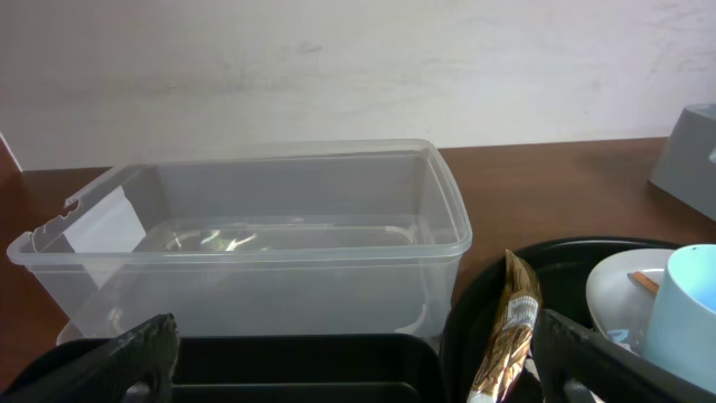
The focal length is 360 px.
point 17,247 camera range (metres): 0.25
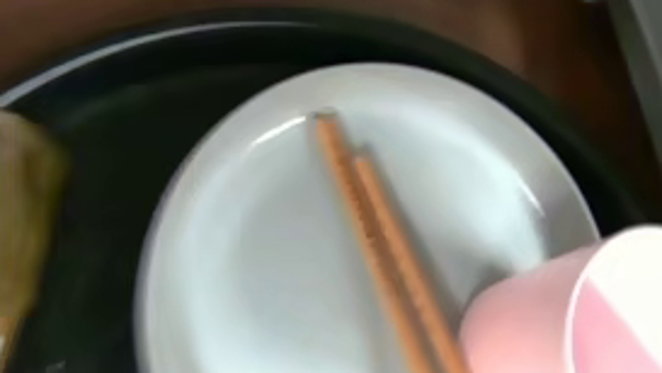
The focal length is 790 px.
point 478,170 camera range (metres): 0.33
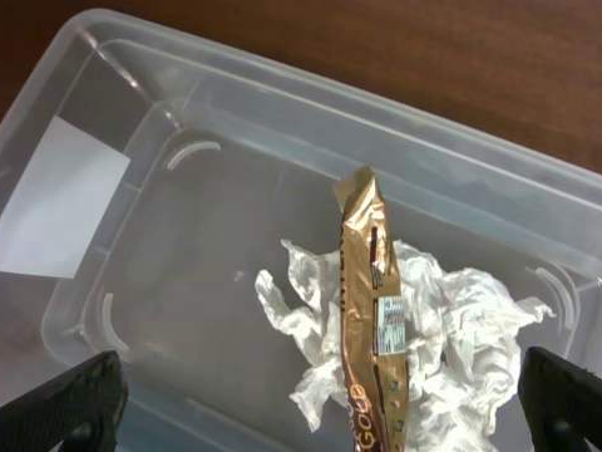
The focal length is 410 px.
point 112,206 camera range (metres): 0.27
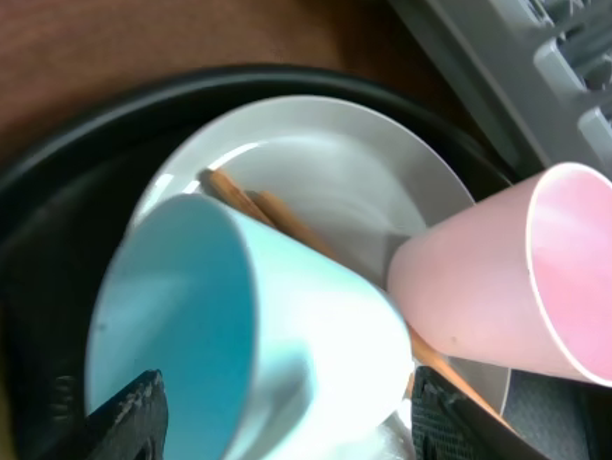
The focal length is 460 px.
point 345,219 camera range (metres): 0.22
